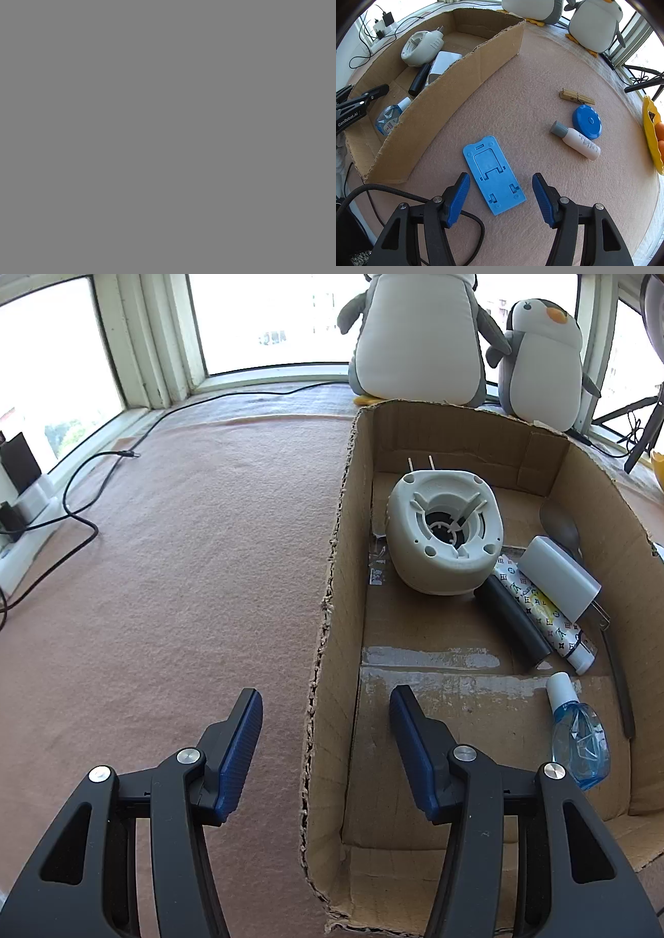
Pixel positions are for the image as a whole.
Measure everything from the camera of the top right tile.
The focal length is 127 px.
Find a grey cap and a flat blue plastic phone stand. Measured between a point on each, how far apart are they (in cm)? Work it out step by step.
Grey cap: at (559, 129), depth: about 12.8 cm
Flat blue plastic phone stand: at (494, 174), depth: about 12.1 cm
Gap in the image plane: about 8.4 cm
Depth gap = 12.8 - 12.1 = 0.7 cm
Total distance = sqrt(gap in the image plane^2 + depth gap^2) = sqrt(8.4^2 + 0.7^2) = 8.4 cm
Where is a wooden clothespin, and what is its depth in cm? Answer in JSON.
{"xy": [577, 97], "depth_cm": 14.5}
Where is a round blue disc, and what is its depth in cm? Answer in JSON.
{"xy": [587, 121], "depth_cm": 13.5}
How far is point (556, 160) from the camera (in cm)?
13.4
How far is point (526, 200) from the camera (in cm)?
12.2
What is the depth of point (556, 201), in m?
0.07
